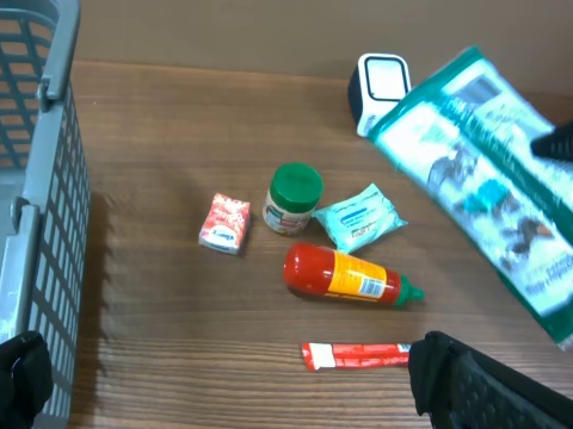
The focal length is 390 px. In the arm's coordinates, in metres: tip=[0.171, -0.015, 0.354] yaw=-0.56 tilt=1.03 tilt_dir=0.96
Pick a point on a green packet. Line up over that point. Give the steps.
Green packet: pixel (530, 204)
Where the gripper would land: below the image
Error right in the image ≈ 0.296 m
Error up in the image ≈ 0.182 m
Image right, in the arm's axes = (cos(yaw), sin(yaw)) = (cos(-0.56), sin(-0.56)) = (0.847, -0.531)
Image up, in the arm's axes = (-sin(yaw), cos(yaw)) = (0.531, 0.847)
Move = error right × image right + error up × image up = 0.296 × (0.847, -0.531) + 0.182 × (0.531, 0.847) = (0.347, -0.003) m
Goal = tip + move = (0.171, -0.015) + (0.347, -0.003) = (0.518, -0.018) m
Distance to move = √(0.347² + (-0.003)²) = 0.347 m
Lined up before moving (within 0.02 m)? 0.347 ≥ 0.02, so no
